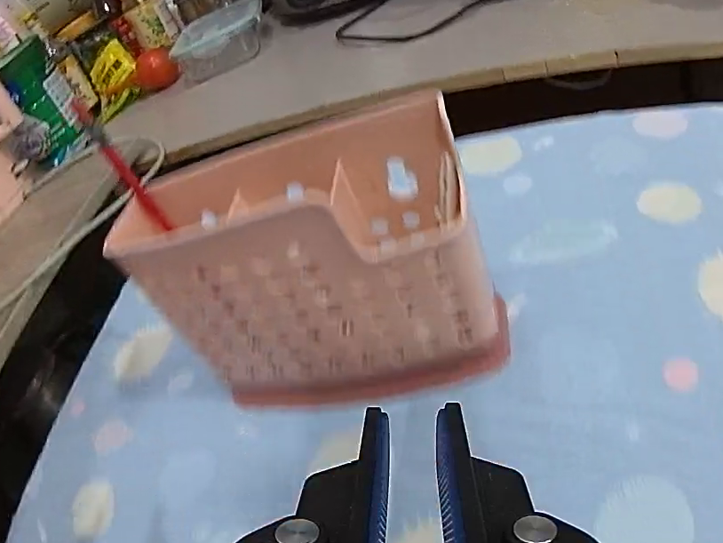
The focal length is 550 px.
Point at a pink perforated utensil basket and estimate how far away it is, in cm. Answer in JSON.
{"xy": [319, 264], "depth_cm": 25.1}
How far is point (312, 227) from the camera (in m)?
0.233
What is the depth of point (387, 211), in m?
0.301
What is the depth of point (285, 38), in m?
0.777
